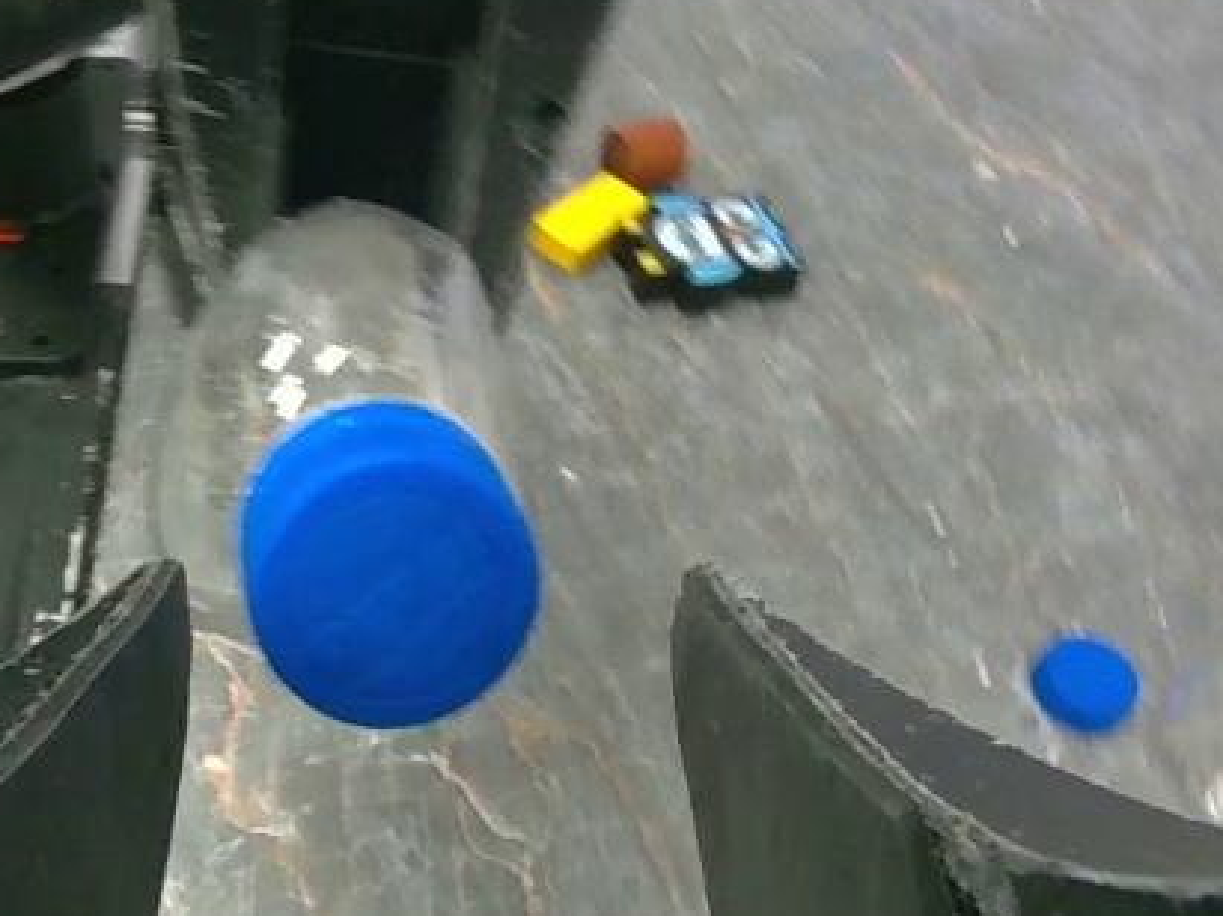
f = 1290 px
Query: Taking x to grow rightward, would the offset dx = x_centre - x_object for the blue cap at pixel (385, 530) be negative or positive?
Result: positive
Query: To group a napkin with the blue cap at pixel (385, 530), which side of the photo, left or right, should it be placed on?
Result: left
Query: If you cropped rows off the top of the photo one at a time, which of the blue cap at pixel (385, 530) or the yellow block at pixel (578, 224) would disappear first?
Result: the yellow block
